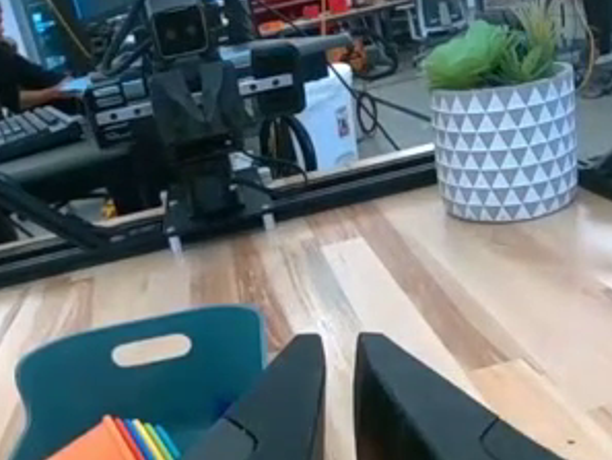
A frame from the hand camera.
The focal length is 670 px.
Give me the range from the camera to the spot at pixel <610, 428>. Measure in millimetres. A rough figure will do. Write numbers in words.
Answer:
three hundred forty millimetres
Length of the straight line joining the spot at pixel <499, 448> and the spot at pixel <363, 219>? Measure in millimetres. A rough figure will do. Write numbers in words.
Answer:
five hundred ninety-eight millimetres
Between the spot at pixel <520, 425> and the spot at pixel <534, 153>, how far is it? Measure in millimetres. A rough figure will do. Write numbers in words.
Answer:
three hundred twenty-four millimetres
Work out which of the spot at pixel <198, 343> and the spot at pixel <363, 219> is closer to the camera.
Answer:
the spot at pixel <198, 343>
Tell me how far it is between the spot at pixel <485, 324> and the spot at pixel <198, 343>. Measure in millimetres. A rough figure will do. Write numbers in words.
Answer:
one hundred eighty-nine millimetres
